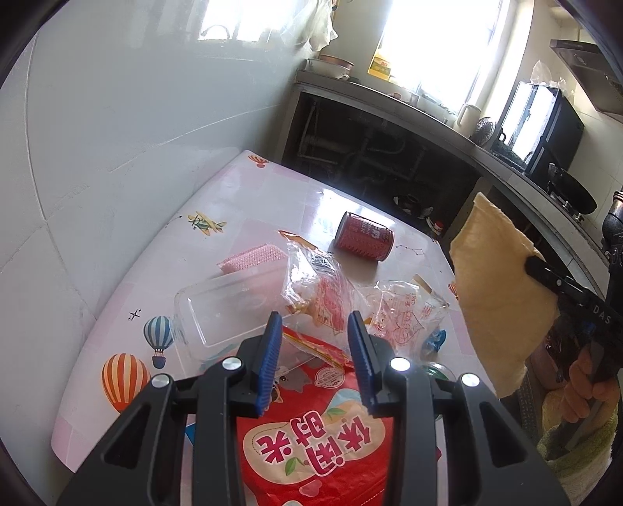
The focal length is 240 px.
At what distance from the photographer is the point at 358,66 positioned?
3.814 feet

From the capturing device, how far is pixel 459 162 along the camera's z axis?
4.016 ft

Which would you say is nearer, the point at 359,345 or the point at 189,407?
the point at 189,407

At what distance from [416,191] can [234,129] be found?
124.7 cm

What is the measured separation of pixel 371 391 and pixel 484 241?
164 mm

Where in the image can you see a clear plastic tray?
(218, 308)

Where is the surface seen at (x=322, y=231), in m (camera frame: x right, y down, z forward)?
(0.019, -0.058, 0.444)

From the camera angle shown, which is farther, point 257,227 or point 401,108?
point 401,108

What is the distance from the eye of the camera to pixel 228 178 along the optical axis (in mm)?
488

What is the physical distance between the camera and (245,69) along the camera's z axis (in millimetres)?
417

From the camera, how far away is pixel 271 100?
2.325ft

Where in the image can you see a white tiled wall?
(117, 136)

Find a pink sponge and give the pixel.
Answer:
(249,259)

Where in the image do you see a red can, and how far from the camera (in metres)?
(364, 236), 0.380 metres

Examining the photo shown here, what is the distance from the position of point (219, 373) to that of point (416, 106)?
5.410ft

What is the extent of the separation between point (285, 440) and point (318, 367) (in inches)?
3.02

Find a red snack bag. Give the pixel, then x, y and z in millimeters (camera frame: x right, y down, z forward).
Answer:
(312, 440), at (0, 128, 138)

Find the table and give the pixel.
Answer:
(156, 273)

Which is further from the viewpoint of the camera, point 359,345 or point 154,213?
point 154,213

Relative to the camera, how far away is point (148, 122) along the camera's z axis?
8.86 inches

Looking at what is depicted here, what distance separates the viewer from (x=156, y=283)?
255 mm

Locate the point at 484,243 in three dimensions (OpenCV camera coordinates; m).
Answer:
(0.142, -0.016, 0.161)

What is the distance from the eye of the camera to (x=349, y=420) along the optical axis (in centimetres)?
15.4
